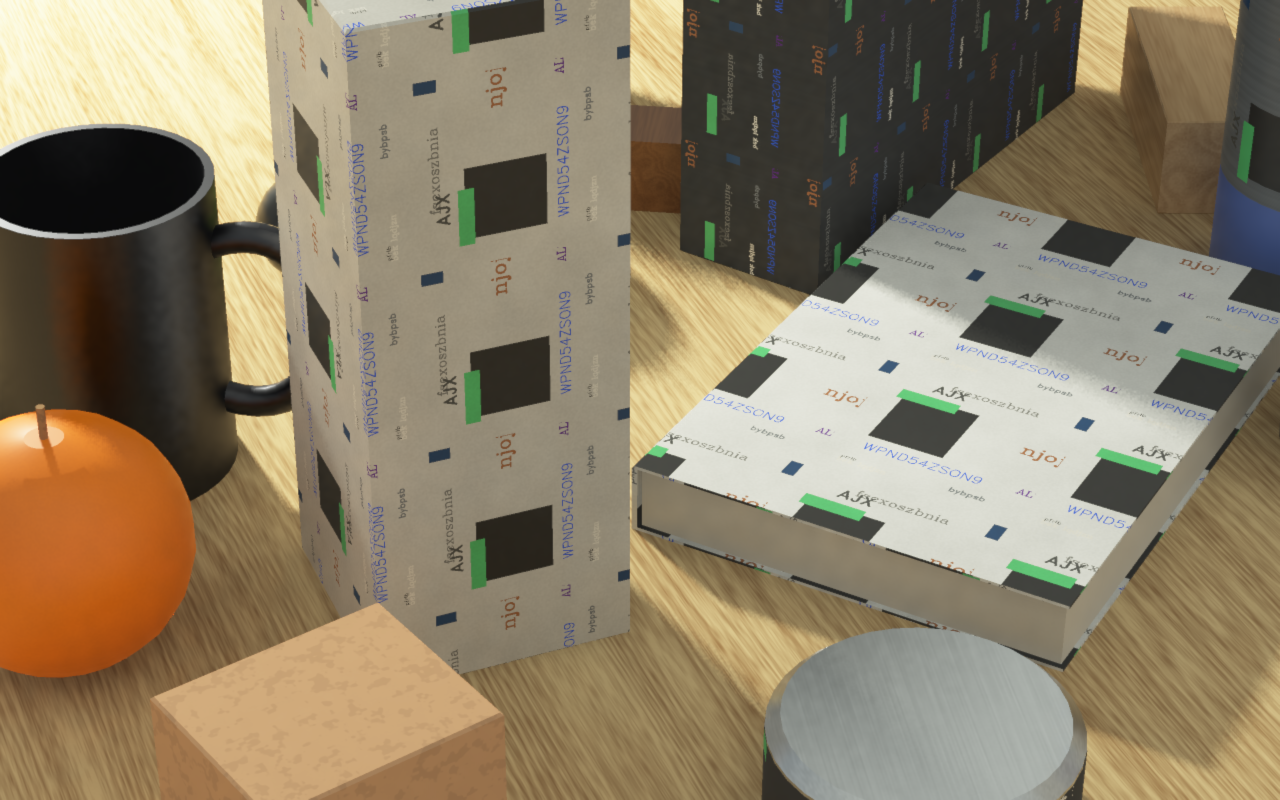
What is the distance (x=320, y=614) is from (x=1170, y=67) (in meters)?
0.414

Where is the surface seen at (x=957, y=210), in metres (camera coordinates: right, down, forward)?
(0.112, -0.067, 1.020)

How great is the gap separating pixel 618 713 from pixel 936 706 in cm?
10.0

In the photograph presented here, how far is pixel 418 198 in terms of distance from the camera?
74.8 cm

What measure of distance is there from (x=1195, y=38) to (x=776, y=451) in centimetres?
31.3

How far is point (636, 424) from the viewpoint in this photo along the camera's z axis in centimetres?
94.7

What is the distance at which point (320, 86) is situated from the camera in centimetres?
74.9

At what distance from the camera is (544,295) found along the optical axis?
30.66 inches

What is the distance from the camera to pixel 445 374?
2.556 ft

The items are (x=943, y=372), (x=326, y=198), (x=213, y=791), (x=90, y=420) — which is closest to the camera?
(x=213, y=791)

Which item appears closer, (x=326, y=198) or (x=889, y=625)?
(x=326, y=198)

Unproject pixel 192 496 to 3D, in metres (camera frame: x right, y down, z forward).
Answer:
(-0.140, 0.030, 0.909)

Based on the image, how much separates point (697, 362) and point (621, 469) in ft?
0.540

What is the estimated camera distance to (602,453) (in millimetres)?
814

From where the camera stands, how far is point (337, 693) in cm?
72.7

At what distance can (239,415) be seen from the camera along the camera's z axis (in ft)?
3.119

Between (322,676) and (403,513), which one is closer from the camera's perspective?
(322,676)
